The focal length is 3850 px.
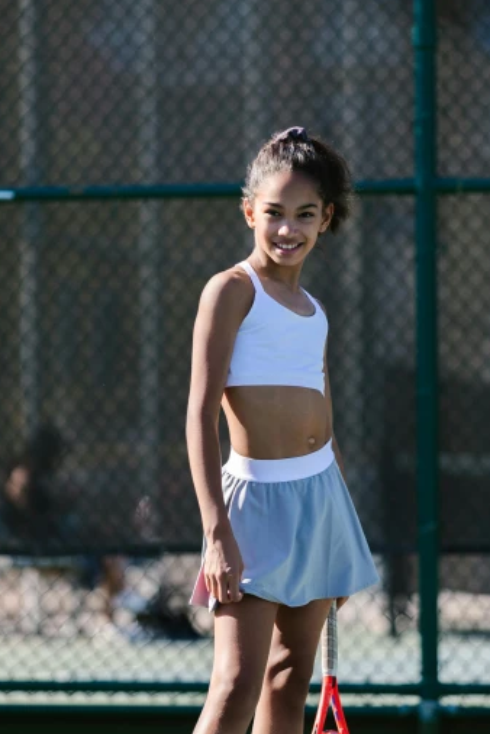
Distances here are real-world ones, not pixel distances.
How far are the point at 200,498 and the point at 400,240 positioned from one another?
587 centimetres

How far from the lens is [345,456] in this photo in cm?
1577

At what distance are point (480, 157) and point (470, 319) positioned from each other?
1246 mm

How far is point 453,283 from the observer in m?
13.3

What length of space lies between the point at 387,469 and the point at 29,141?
64.8 inches

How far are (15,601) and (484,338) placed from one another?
2.75 m

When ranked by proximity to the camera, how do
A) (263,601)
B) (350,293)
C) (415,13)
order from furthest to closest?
(350,293) > (415,13) > (263,601)

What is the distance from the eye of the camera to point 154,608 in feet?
59.6

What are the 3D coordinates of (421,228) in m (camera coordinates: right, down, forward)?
(0.56, -0.44, 12.29)

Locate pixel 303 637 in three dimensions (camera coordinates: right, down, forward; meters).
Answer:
(0.14, 0.63, 8.97)

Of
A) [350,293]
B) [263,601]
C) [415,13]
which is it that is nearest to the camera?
[263,601]

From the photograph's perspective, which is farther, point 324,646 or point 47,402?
point 47,402

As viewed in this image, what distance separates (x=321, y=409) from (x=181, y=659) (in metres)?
12.2

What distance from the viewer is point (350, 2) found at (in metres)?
12.6

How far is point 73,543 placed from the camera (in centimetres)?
1293

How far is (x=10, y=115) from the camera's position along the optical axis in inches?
511

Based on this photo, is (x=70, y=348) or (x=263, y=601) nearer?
(x=263, y=601)

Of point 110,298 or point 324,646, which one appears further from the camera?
point 110,298

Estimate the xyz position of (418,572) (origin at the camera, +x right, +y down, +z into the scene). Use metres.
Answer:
(0.55, 0.66, 12.30)

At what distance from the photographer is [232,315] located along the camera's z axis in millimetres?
8722

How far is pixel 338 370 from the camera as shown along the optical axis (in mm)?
15468

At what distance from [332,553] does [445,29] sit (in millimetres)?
3829

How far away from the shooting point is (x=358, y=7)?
495 inches
